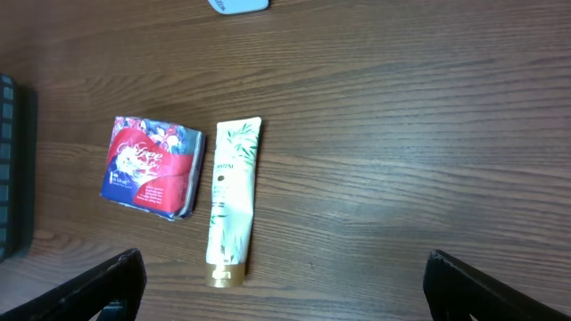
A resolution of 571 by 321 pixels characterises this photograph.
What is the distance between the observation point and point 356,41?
0.370 metres

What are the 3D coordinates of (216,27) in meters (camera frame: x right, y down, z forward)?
(-0.103, -0.205, 0.447)

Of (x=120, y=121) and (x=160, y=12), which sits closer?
(x=120, y=121)

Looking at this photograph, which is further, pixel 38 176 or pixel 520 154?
pixel 38 176

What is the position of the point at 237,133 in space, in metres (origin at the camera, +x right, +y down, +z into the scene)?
(-0.059, -0.034, 0.382)

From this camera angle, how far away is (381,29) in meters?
0.361

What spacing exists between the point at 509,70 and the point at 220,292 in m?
0.435

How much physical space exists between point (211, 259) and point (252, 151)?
14.1 centimetres

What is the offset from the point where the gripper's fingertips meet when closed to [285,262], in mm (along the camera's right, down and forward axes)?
(3, 95, 268)

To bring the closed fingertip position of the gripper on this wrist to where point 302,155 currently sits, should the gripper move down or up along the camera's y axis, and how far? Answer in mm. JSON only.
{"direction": "up", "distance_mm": 39}

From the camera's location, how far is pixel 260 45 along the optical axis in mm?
416

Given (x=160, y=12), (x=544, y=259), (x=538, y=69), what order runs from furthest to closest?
(x=160, y=12), (x=538, y=69), (x=544, y=259)

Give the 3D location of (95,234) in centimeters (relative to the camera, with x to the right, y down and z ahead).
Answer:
(-31.0, 12.5, 47.4)

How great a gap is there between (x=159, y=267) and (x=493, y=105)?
1.570ft

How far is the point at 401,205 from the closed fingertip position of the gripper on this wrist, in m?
0.269

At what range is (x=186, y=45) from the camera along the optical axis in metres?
0.462

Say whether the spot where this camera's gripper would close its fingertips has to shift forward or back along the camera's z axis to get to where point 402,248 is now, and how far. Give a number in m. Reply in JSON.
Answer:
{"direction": "forward", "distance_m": 0.226}

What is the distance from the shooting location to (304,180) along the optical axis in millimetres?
368

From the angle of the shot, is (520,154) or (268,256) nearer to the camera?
(520,154)

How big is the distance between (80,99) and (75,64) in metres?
0.076

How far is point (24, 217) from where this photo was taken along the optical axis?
20.43 inches

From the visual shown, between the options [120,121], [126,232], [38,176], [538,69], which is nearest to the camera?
[538,69]

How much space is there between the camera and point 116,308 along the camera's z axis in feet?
0.268

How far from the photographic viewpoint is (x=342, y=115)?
363 mm

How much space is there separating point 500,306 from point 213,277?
0.329 metres

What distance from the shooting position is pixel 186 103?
1.465 feet

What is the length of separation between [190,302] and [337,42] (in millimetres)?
406
